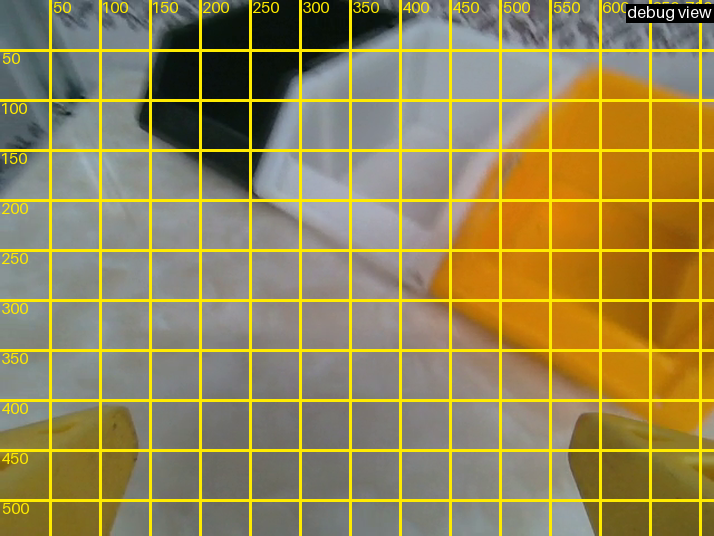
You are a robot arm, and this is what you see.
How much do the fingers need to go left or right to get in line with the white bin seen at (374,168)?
right by 16 mm
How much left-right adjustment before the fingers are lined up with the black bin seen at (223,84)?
left by 99 mm
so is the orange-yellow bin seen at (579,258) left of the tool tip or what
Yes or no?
no
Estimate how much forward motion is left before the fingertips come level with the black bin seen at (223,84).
roughly 293 mm
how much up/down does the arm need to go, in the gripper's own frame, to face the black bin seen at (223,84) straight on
up by 54 mm
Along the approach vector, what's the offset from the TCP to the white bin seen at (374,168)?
roughly 260 mm
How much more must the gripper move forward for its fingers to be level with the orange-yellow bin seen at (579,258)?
roughly 178 mm
